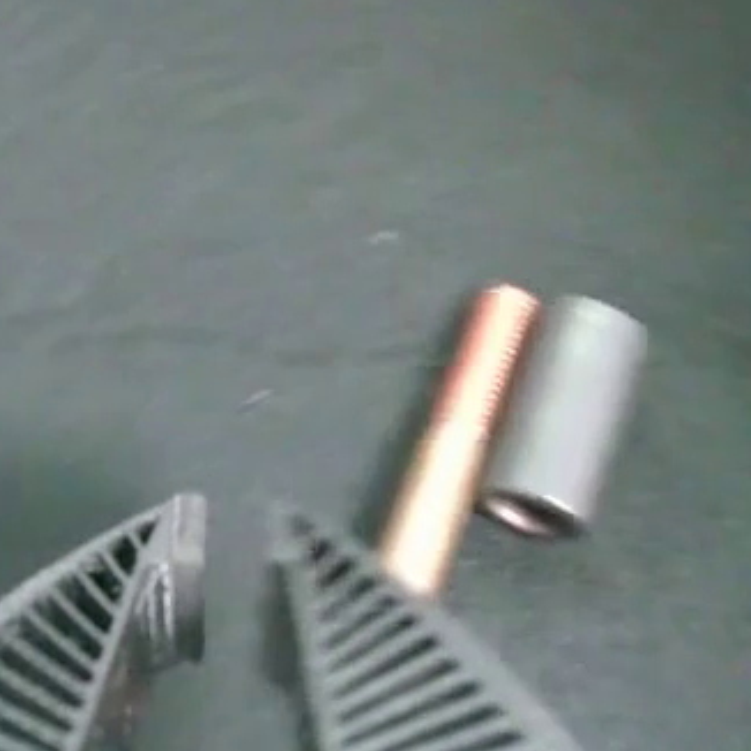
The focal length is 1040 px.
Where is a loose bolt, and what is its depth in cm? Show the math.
Position in the image: (452, 438)
Edge pixels: (424, 424), (487, 446)
Size in the image = sqrt((487 - 424)^2 + (446 - 424)^2) = 67 px
Actual size: about 1.1 cm
Distance from the camera = focal length * actual size / size in the image = 1040 * 1.1 / 67 = 17.1 cm
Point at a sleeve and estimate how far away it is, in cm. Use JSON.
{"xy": [560, 415], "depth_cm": 15.7}
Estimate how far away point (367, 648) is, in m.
0.100
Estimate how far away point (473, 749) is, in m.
0.087
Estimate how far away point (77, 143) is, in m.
0.194
